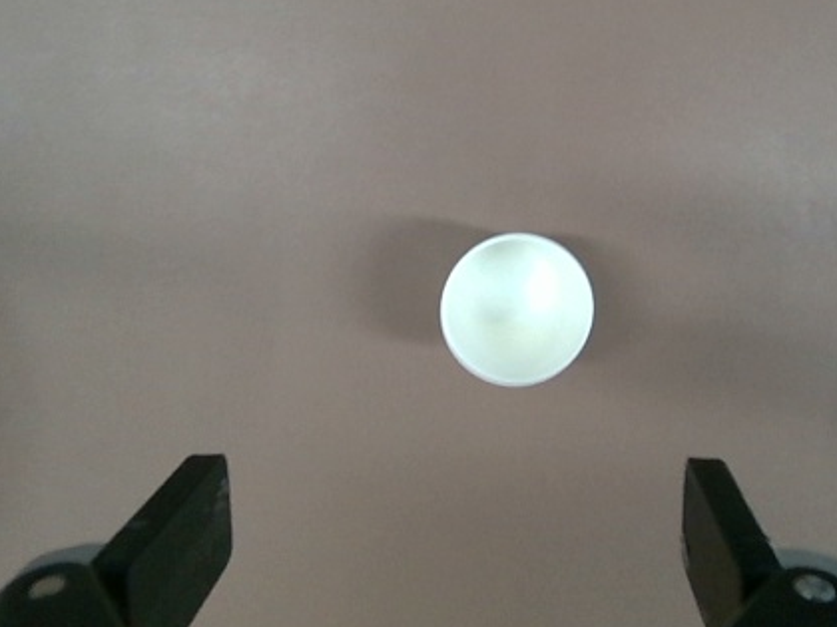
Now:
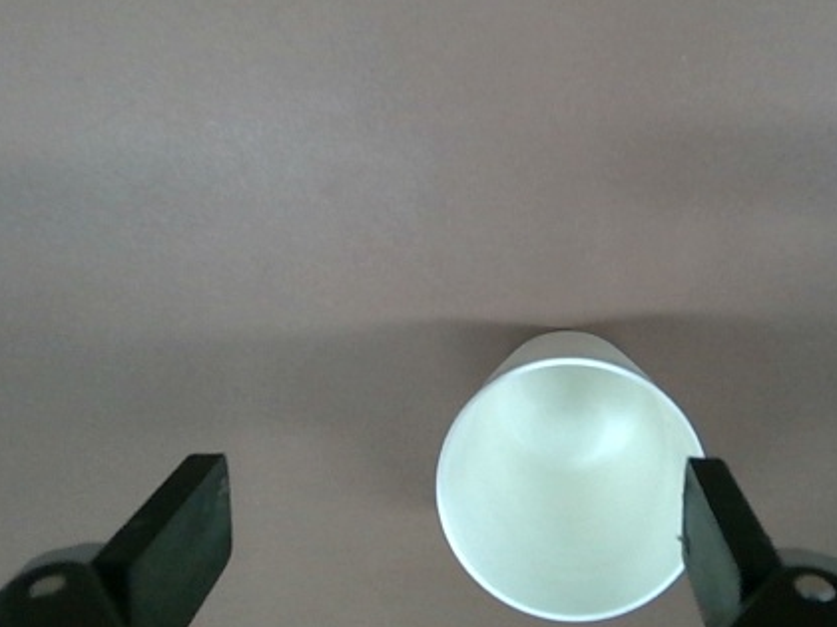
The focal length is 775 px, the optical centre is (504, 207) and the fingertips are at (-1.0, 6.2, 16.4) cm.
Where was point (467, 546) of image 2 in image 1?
[463, 342]
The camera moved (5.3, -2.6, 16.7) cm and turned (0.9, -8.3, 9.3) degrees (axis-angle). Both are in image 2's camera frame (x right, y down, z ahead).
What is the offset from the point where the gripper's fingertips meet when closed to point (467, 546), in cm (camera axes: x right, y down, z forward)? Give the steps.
In image 1: (463, 342)
Lens distortion: small
With the camera's turn undone = (463, 342) rotated by (-0.9, 8.3, -9.3) degrees = (599, 351)
Disparity in y = 351 - 546 = -195 px
Pixels from centre = 351 - 207 = 144 px
Depth = (focal length * move down - pixels from centre * move ahead) / disparity = (775 * (-2.6) - 144 * 16.7) / (-195) = (-2015 - 2404.8) / (-195) = -4419.8 / (-195) = 22.7 cm
Right of the camera = (x - centre x) * depth / focal length = (467 - 504) * 22.7 / 775 = -1.1 cm
Down from the camera = (y - centre y) * depth / focal length = (546 - 207) * 22.7 / 775 = 9.9 cm
From the fingertips = (right, down, depth) - fingertips = (-1.1, 9.9, 22.7) - (-1.0, 6.2, 16.4) = (-0.1, 3.7, 6.3) cm
Would closing now pinch that exact spot? no
